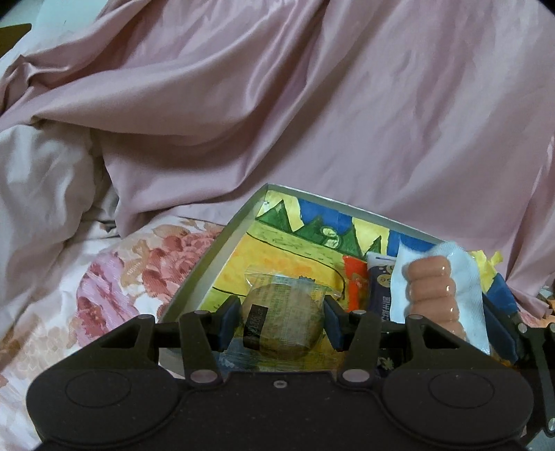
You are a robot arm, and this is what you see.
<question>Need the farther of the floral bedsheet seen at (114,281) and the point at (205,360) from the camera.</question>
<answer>floral bedsheet seen at (114,281)</answer>
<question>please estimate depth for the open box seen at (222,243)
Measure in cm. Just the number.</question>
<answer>22.6</answer>
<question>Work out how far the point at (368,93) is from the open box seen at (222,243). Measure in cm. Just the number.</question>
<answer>33.7</answer>
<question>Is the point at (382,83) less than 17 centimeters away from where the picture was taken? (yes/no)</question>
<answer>No.</answer>
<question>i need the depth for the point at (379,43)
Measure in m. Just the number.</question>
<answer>0.316</answer>
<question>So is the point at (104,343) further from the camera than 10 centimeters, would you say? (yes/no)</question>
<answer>No.</answer>
